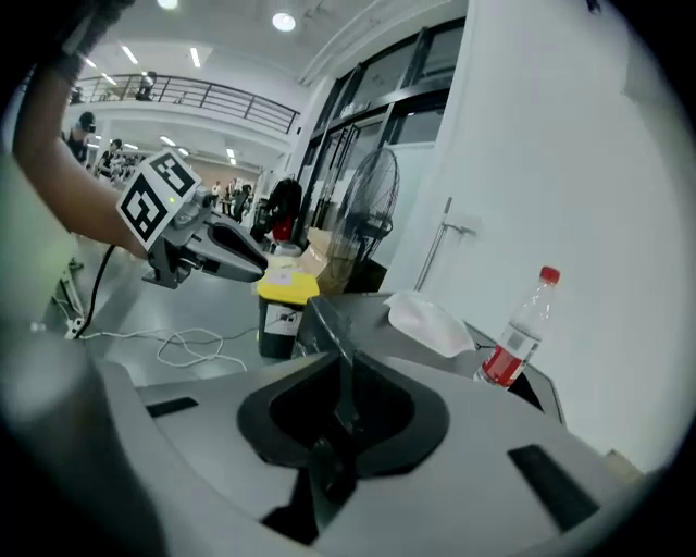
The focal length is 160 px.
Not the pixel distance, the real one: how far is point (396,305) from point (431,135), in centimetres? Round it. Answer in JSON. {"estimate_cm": 174}
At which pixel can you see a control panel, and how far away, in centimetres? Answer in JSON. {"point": null, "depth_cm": null}
